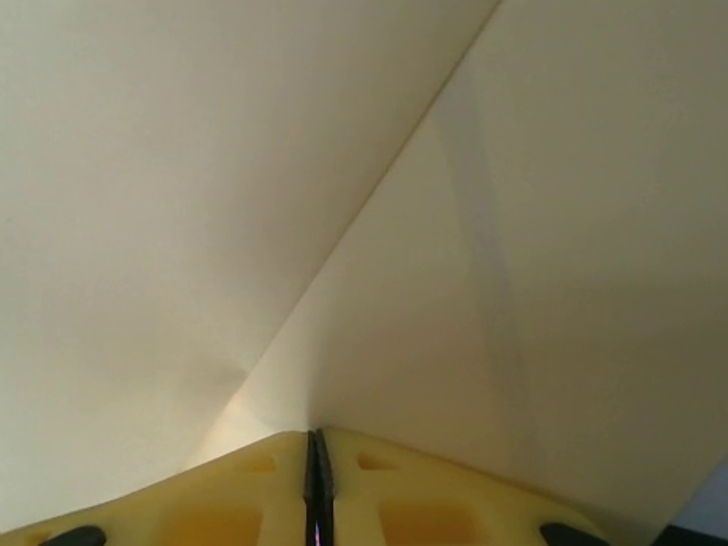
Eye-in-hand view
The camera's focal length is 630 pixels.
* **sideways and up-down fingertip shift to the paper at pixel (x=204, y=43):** Left by 0.013 metres and up by 0.060 metres.
